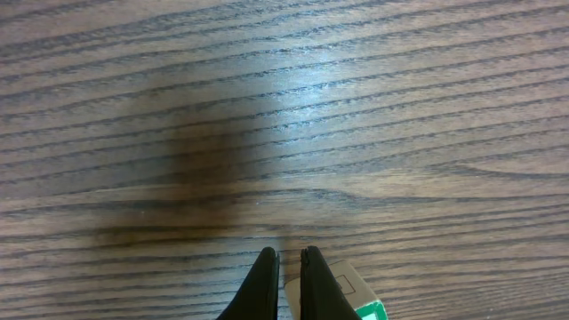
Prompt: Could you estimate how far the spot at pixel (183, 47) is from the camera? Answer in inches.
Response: It's 4.1 inches away.

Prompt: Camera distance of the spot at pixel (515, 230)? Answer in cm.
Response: About 13.5 centimetres.

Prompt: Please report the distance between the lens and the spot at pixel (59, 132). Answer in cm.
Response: The spot at pixel (59, 132) sits about 10.2 centimetres away.

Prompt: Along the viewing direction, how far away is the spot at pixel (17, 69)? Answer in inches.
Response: It's 3.9 inches away.

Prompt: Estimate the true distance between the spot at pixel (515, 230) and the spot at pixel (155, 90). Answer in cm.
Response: My estimate is 17.0 centimetres.

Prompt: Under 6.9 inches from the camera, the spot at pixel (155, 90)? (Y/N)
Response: Y.

